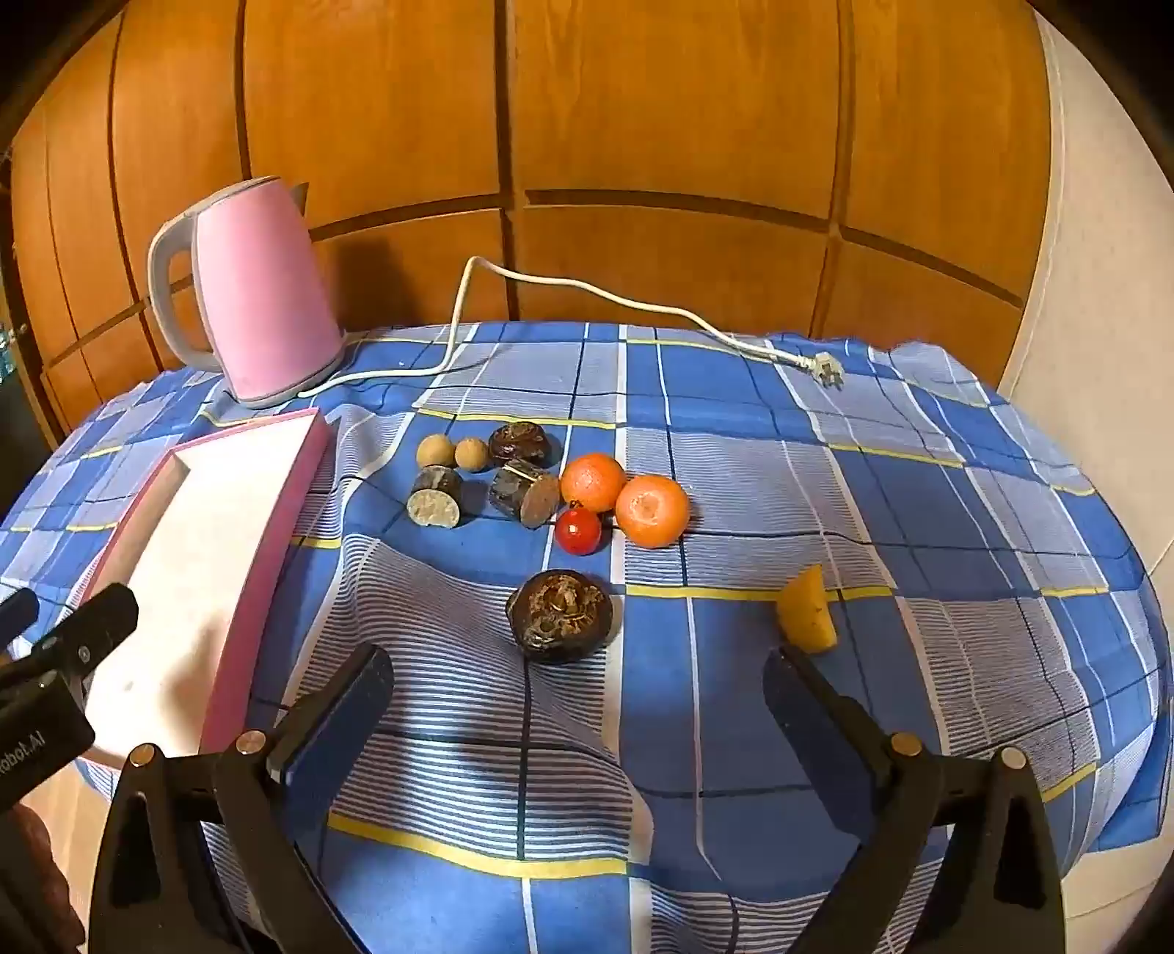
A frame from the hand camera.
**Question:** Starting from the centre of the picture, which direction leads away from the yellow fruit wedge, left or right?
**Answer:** left

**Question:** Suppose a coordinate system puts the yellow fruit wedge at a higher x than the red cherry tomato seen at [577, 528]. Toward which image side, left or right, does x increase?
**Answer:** right

